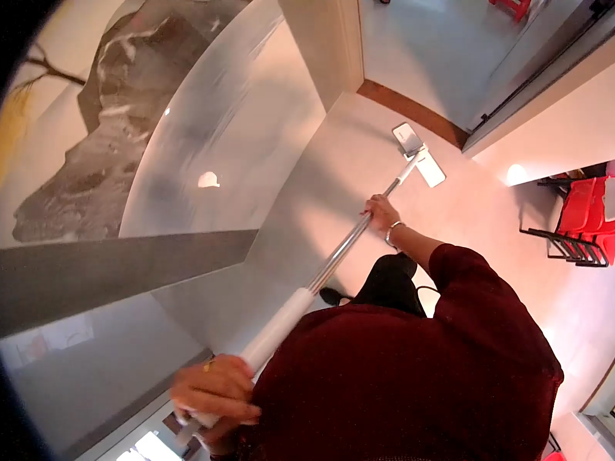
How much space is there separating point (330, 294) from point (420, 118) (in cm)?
116.3

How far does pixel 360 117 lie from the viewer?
4.254 ft

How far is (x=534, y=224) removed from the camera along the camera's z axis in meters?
0.925

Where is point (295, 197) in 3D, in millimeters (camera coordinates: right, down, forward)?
(-79, -213, 1521)

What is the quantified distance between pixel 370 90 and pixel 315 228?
0.959 m

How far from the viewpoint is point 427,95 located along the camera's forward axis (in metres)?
1.296

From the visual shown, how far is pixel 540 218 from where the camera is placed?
35.53 inches

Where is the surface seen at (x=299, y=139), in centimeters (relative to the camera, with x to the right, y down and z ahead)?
(-5.3, -48.5, 121.0)

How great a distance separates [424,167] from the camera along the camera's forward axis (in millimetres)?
1150

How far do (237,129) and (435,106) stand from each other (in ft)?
4.267

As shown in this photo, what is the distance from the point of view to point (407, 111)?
1.196m

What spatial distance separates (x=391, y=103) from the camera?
1.232 meters

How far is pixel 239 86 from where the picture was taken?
616 millimetres

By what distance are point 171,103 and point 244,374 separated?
0.580 metres

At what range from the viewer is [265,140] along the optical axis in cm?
91.8

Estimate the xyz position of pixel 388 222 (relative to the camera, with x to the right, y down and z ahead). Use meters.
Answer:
(0.178, -0.018, 0.506)
